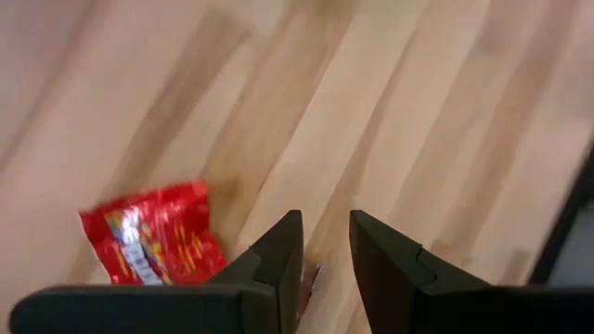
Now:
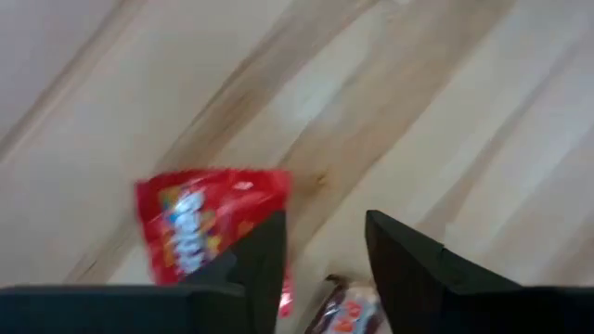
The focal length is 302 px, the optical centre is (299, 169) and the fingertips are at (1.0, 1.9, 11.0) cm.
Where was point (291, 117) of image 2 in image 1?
[203, 135]
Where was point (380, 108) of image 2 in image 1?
[271, 115]
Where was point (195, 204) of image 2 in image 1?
[134, 219]
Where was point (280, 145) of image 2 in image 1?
[198, 159]
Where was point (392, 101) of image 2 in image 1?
[279, 107]
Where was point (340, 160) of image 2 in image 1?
[247, 163]
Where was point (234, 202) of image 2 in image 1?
[165, 212]
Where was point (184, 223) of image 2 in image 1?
[128, 235]
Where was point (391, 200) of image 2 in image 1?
[300, 188]
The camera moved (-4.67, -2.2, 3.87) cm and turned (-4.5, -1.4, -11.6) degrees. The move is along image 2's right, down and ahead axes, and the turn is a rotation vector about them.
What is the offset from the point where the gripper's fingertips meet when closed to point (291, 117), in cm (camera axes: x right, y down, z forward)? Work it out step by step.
Same point in image 1: (203, 135)
Lens distortion: small
Corrected for the turn = (203, 135) rotated by (4.5, 1.4, 11.6) degrees = (221, 93)
Disparity in x = 221 - 291 = -70 px
Pixels from centre = 221 - 299 = -78 px
Depth = (focal length · move right - pixels from centre · move ahead) / disparity = (302 · (-4.67) - (-78) · 3.87) / (-70) = (-1410.34 - (-301.86)) / (-70) = -1108.48 / (-70) = 15.8 cm
Right of the camera = (x - centre x) · depth / focal length = (291 - 299) · 15.8 / 302 = -0.4 cm
Down from the camera = (y - centre y) · depth / focal length = (117 - 169) · 15.8 / 302 = -2.7 cm
From the fingertips = (right, down, depth) - fingertips = (-0.4, -2.7, 15.8) - (1.0, 1.9, 11.0) = (-1.4, -4.6, 4.8) cm
Between the fingers? no
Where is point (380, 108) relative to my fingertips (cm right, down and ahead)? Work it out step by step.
Same point in image 1: (271, 115)
Lens distortion: small
Corrected for the turn = (271, 115) rotated by (4.5, 1.4, 11.6) degrees = (292, 86)
Disparity in x = 292 - 380 = -88 px
Pixels from centre = 292 - 299 = -7 px
Depth = (focal length · move right - pixels from centre · move ahead) / disparity = (302 · (-4.67) - (-7) · 3.87) / (-88) = (-1410.34 - (-27.09)) / (-88) = -1383.25 / (-88) = 15.7 cm
Right of the camera = (x - centre x) · depth / focal length = (380 - 299) · 15.7 / 302 = 4.2 cm
Down from the camera = (y - centre y) · depth / focal length = (108 - 169) · 15.7 / 302 = -3.2 cm
From the fingertips = (right, down, depth) - fingertips = (4.2, -3.2, 15.7) - (1.0, 1.9, 11.0) = (3.2, -5.1, 4.7) cm
Between the fingers? no
